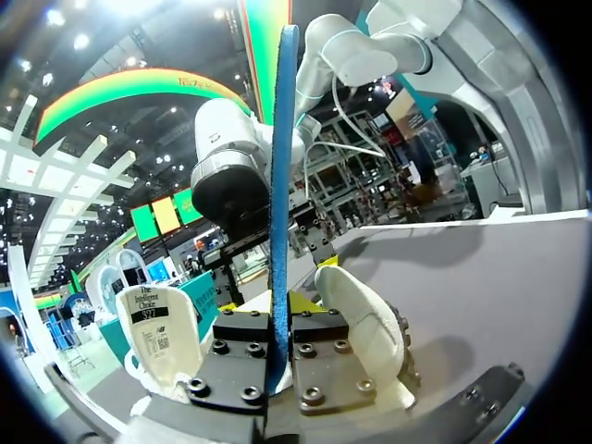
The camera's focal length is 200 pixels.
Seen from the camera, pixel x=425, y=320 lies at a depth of 153mm.
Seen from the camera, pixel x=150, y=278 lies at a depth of 4529mm.
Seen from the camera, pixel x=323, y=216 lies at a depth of 2289mm.
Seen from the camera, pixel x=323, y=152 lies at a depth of 2314mm.
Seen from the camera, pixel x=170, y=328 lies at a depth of 120mm.
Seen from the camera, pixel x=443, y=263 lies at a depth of 226mm.
